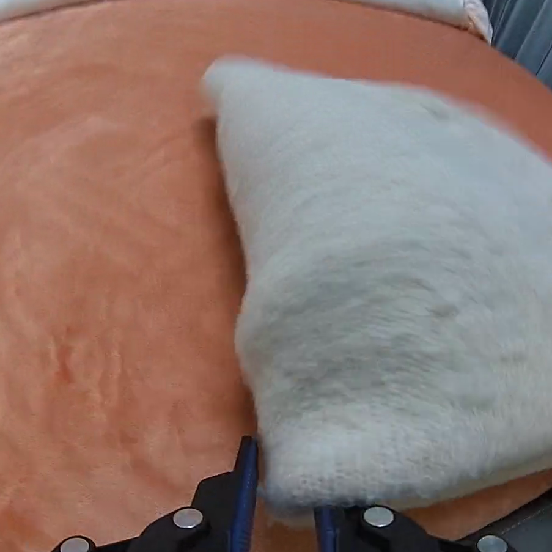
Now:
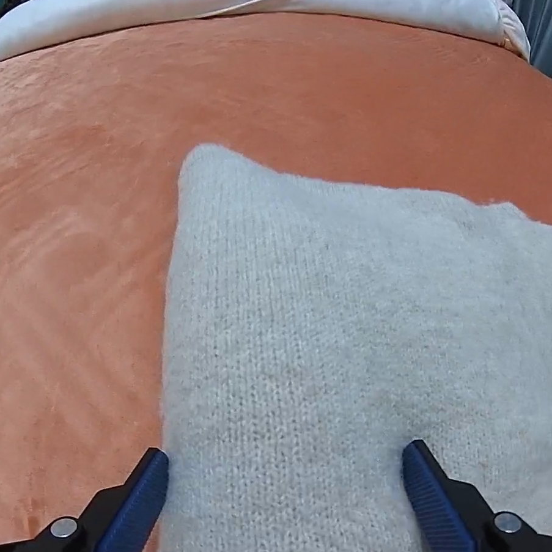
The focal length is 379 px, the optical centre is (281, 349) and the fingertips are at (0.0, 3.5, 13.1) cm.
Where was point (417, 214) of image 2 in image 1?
[424, 106]
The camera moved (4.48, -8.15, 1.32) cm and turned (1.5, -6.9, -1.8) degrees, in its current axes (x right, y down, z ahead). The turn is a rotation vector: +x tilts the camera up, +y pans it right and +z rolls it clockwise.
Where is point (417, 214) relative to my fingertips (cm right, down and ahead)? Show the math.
Match in image 1: (424, 106)
Lens distortion: too large to triangulate
Estimated depth ≈ 17.9 cm
Right of the camera ≈ 7.1 cm
Down from the camera ≈ -7.0 cm
Offset = (right, down, depth) − fingertips = (7.1, -7.0, 17.9) − (0.0, 3.5, 13.1) = (7.1, -10.5, 4.8) cm
Would closing now pinch that exact spot? no
